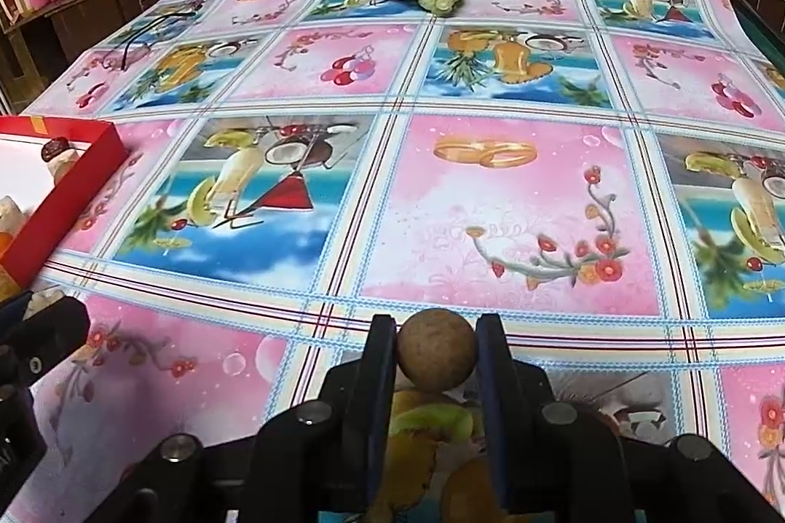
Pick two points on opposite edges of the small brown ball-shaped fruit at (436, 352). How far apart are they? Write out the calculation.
Real span ≈ 2.2 cm
Edge pixels: (436, 308), (436, 392)
Span in pixels = 392 - 308 = 84 px
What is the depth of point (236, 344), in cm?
16.2
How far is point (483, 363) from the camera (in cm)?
9.6
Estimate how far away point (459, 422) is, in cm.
13.9
